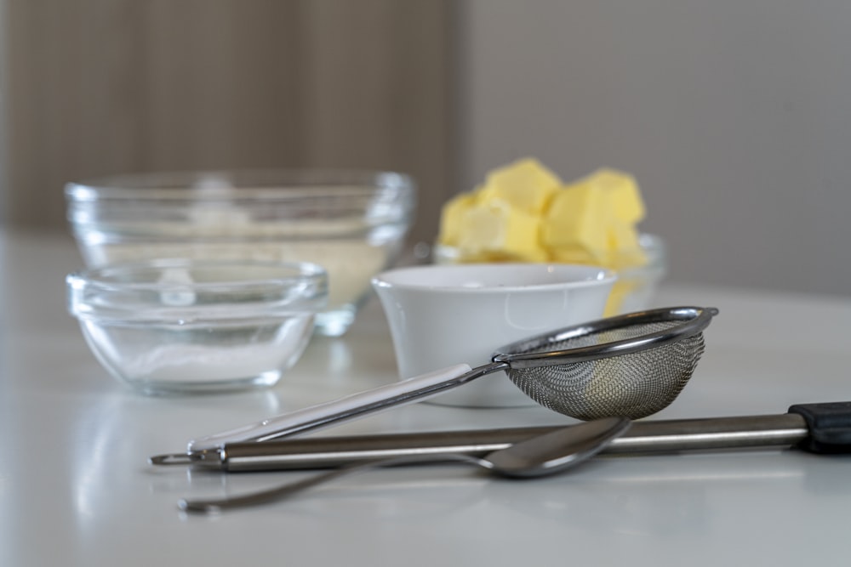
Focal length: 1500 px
**Question:** What is the longest measurement of the shallow glass bowl at (197, 320), in cm? Format: JSON
**Answer:** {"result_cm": 8.6}

**Question:** Which object is longer along its longest side, the fine mesh sieve at (539, 371) or the yellow butter cube at (500, 232)? Format: JSON
**Answer:** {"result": "fine mesh sieve"}

**Question:** nearer the camera? the stainless steel spoon or the clear glass bowl at (251, 223)
Format: JSON
**Answer:** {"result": "stainless steel spoon"}

**Question:** What's the length of the vector from the yellow butter cube at (500, 232) to the clear glass bowl at (251, 223), in cm? Format: JSON
**Answer:** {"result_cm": 10.8}

**Question:** Check the length of the clear glass bowl at (251, 223). Measure in cm. Format: JSON
**Answer:** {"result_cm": 14.8}

**Question:** how far away is the yellow butter cube at (500, 232) from the camera in this shot
Measure in cm. Format: JSON
**Answer:** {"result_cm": 62.8}

